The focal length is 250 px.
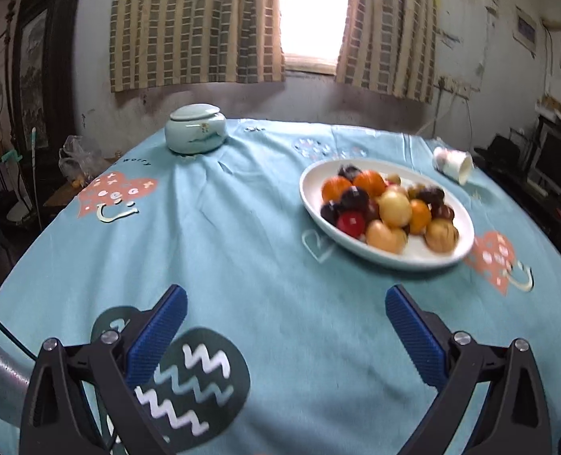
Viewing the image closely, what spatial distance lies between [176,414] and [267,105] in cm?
113.9

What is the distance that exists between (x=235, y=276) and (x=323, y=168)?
0.744 ft

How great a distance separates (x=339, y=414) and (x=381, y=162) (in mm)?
392

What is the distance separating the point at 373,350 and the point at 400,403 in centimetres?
5.5

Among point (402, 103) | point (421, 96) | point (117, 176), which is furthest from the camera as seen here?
point (402, 103)

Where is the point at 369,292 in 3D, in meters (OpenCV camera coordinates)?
(0.086, 0.064, 0.225)

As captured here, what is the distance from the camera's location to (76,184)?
84.6cm

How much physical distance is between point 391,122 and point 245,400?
1.229 m

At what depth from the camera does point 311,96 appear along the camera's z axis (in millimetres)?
994

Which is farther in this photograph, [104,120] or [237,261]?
[104,120]

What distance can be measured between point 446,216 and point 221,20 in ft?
3.248

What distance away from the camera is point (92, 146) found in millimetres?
808

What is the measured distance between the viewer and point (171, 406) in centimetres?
12.8

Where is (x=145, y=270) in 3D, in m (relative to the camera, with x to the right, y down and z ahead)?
(-0.140, 0.046, 0.227)

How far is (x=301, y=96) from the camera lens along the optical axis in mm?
998

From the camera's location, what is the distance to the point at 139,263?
232mm

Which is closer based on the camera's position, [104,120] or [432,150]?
[432,150]

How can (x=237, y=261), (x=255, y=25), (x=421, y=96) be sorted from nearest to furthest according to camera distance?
(x=237, y=261) < (x=255, y=25) < (x=421, y=96)

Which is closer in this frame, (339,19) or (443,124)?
(339,19)

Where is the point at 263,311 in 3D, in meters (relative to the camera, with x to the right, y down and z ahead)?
(-0.015, 0.074, 0.207)

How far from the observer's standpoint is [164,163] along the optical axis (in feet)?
1.397

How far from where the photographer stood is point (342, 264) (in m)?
0.254

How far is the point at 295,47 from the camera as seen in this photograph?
86.7 centimetres
